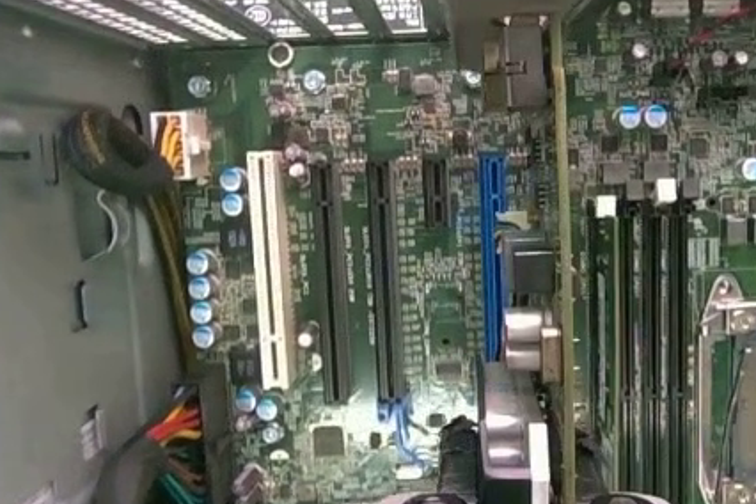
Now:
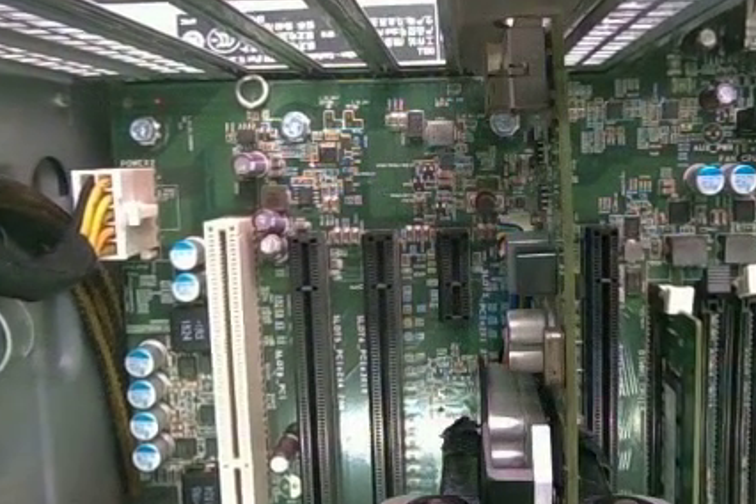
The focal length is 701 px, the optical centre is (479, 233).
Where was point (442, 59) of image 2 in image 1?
[424, 28]
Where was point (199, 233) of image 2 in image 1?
[242, 163]
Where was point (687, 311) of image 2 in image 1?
[611, 214]
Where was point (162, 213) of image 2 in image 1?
[213, 149]
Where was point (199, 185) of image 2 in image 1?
[240, 128]
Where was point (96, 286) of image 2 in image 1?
[164, 204]
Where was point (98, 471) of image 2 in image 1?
[166, 347]
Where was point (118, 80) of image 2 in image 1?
[179, 48]
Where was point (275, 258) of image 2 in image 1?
[300, 182]
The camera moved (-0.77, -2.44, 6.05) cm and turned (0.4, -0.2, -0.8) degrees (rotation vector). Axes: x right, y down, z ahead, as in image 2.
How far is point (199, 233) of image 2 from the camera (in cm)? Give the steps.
Same point in image 1: (242, 163)
Lens distortion: small
Corrected for the turn = (242, 163) rotated by (-0.4, 0.2, 0.8) degrees = (246, 165)
Disparity in y = 165 − 233 = -68 px
Pixels from centre = 165 − 233 = -68 px
Depth = (focal length × move down − pixels from centre × move ahead) ÷ disparity = (701 × (-2.44) − (-68) × 6.05) ÷ (-68) = (-1710.44 − (-411.4)) ÷ (-68) = -1299.04 ÷ (-68) = 19.1 cm
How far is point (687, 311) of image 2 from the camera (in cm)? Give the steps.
Same point in image 1: (611, 214)
Lens distortion: small
Corrected for the turn = (611, 214) rotated by (-0.4, 0.2, 0.8) degrees = (614, 221)
Disparity in y = 221 − 311 = -90 px
Pixels from centre = 221 − 233 = -12 px
Depth = (focal length × move down − pixels from centre × move ahead) ÷ disparity = (701 × (-2.44) − (-12) × 6.05) ÷ (-90) = (-1710.44 − (-72.6)) ÷ (-90) = -1637.84 ÷ (-90) = 18.2 cm
